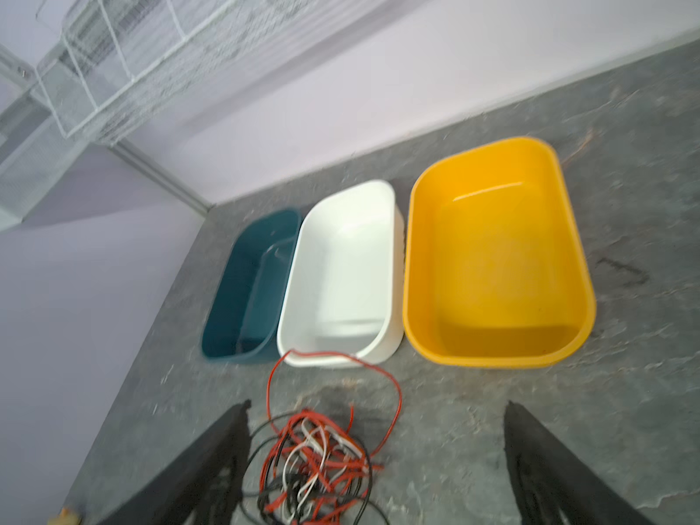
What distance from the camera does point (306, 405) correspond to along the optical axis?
39.9 centimetres

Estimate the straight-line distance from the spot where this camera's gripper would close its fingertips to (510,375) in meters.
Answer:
0.245

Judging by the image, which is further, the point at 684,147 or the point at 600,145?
the point at 600,145

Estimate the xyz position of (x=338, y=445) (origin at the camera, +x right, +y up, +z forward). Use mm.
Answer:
(-10, -180, 319)

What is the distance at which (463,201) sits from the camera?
39.4 cm

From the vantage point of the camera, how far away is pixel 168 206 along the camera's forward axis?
2.821 ft

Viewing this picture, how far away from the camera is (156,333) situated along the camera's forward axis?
0.707 m

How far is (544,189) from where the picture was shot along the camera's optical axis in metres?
0.327

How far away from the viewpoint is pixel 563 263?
281 mm

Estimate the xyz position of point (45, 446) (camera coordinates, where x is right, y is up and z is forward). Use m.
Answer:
(-0.573, -0.325, 0.627)

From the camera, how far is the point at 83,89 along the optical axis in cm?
59.5

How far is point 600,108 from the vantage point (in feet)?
1.148

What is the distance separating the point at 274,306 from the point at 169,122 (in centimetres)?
48.9

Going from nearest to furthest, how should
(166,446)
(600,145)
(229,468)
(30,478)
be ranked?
(229,468)
(600,145)
(166,446)
(30,478)

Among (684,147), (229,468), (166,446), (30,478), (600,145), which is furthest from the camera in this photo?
(30,478)

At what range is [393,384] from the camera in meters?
0.342

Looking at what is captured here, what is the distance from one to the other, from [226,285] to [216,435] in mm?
484

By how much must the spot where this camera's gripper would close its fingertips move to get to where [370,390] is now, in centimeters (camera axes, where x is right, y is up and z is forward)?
(1.9, -9.6, 26.0)

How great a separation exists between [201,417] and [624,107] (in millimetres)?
728

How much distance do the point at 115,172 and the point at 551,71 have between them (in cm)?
95.0

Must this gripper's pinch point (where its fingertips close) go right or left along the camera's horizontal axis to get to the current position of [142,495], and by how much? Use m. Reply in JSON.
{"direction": "left", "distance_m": 0.049}

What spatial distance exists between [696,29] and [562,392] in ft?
1.596

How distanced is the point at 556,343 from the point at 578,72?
1.308ft

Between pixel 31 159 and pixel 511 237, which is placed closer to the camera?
pixel 511 237

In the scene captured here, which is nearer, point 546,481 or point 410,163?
point 546,481

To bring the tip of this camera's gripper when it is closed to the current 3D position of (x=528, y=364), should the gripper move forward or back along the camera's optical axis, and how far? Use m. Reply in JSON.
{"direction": "forward", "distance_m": 0.126}

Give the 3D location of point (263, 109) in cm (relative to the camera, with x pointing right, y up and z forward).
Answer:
(-17.1, 29.2, 60.4)
